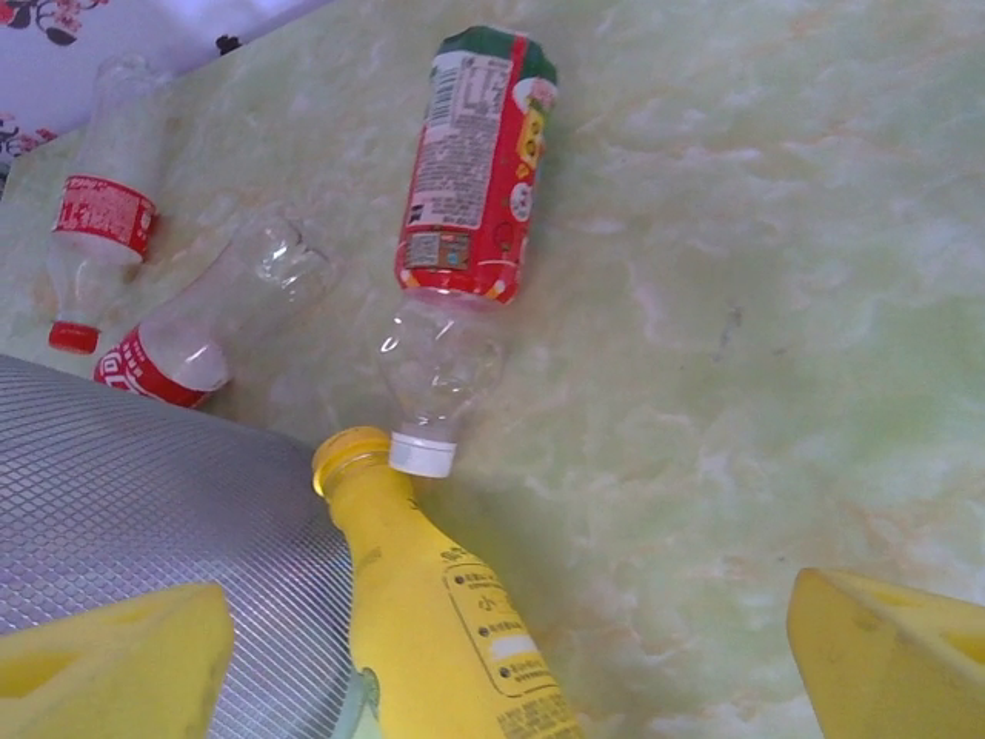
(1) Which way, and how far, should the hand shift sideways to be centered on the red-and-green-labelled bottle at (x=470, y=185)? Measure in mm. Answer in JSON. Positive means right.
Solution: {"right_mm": -14}
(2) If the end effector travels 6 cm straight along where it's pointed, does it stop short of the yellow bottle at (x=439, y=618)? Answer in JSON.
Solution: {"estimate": true}
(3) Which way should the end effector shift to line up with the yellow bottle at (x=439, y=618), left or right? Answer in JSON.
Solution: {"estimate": "left"}
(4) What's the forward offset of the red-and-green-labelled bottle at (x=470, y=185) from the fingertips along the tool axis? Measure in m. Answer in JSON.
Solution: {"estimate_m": 0.209}
